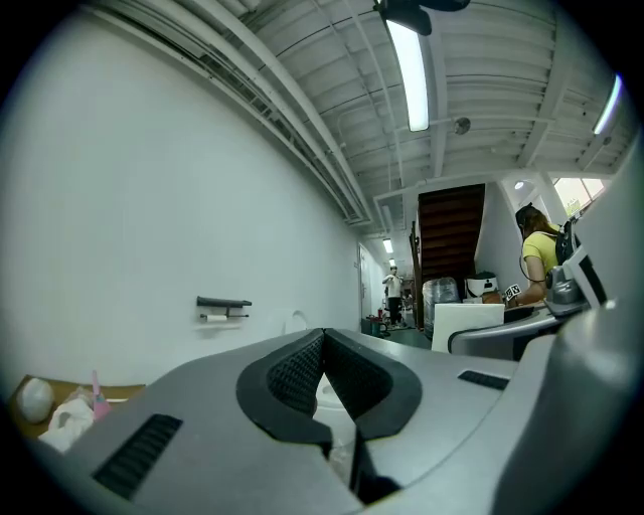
* **the spot at (432, 234) camera depth:** 2.7 meters
* **farther target (the spot at (417, 204), the spot at (269, 195)):** the spot at (417, 204)
* **the spot at (253, 200) z-depth:** 1.1 meters
* **measured distance the spot at (327, 177) to the spot at (372, 265):** 3.3 meters
* **larger camera distance the spot at (372, 265) or the spot at (386, 161):** the spot at (372, 265)
* **the spot at (327, 177) z-depth:** 2.1 meters
* **true distance the spot at (269, 195) to the spot at (253, 200):** 0.2 meters
